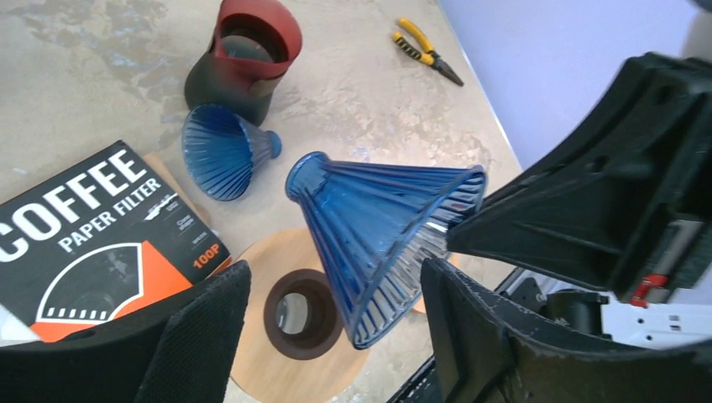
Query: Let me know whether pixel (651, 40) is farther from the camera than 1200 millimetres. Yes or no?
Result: no
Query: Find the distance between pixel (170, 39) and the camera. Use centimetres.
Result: roughly 38.9 centimetres
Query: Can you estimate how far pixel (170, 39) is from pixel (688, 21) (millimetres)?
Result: roughly 676 millimetres
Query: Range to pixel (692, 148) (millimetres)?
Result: roughly 137 millimetres
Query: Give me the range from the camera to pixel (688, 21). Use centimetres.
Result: roughly 49.8 centimetres
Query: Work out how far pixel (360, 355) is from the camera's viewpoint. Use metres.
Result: roughly 0.261 metres
